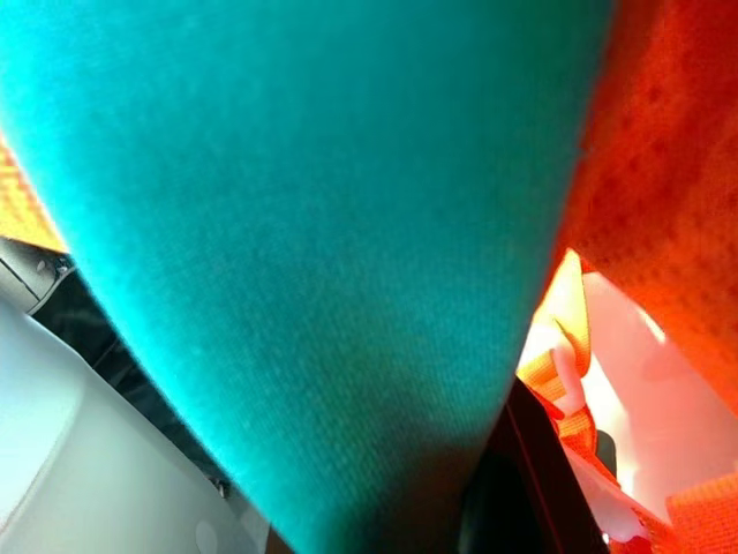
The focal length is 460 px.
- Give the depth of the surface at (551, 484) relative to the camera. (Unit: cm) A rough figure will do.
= 6
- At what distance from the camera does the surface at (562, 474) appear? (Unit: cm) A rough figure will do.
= 6
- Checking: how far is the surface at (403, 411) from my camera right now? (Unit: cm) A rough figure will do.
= 5
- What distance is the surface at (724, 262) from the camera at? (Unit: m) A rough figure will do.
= 0.08
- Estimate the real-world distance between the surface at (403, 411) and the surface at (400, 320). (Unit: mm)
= 12
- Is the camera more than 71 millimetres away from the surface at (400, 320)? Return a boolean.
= False
